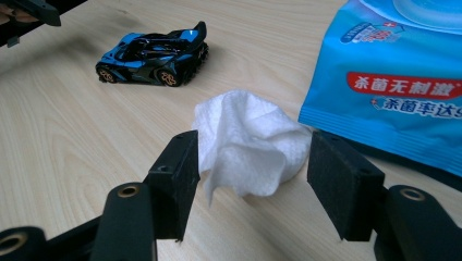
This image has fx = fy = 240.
Tell me how long the car is, end to end.
Answer: 0.130 meters
What's the camera's distance to the car?
Answer: 0.234 meters
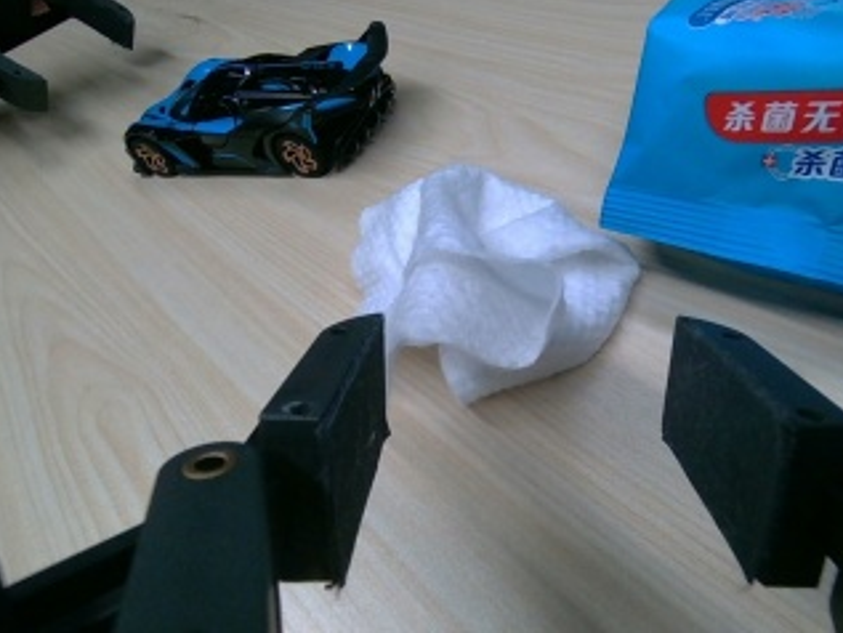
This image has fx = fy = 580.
What's the camera's distance to the white cloth?
Answer: 0.126 meters
